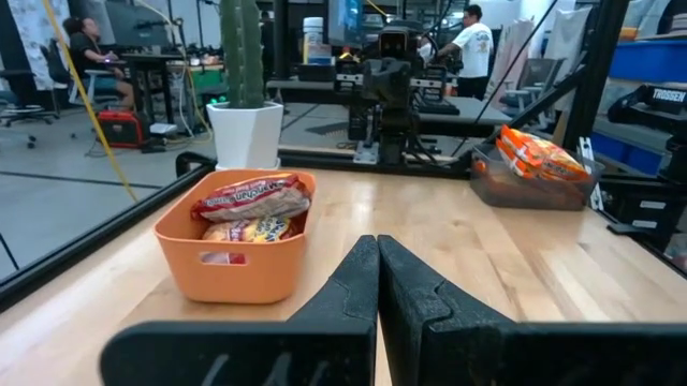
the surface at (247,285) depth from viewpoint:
12.9 inches
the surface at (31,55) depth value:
153.7 inches
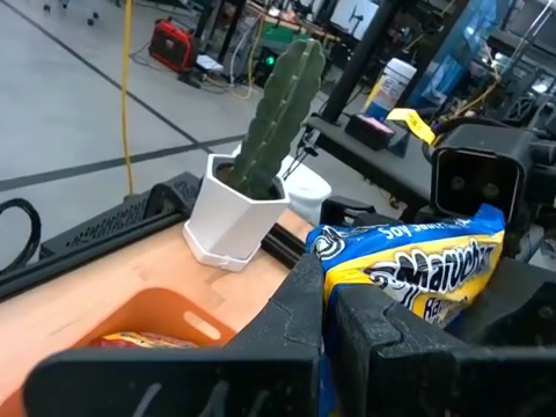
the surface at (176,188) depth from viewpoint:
25.8 inches
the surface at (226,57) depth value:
182.7 inches
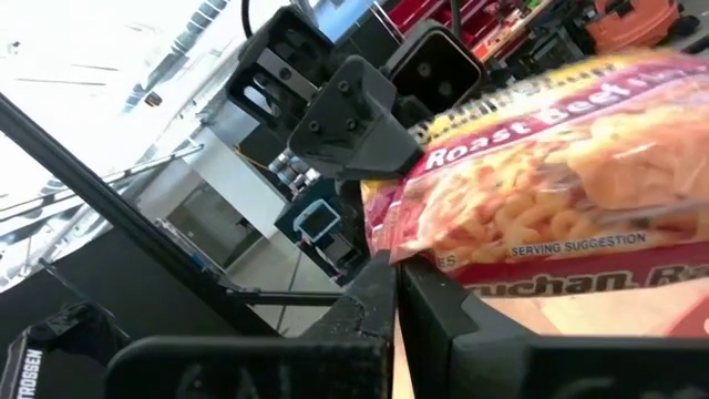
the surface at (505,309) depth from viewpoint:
18.6 inches
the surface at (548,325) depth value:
15.9 inches
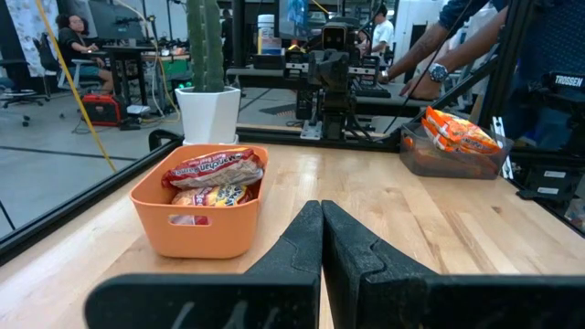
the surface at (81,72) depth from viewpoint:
163.5 inches
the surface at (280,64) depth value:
45.6 inches
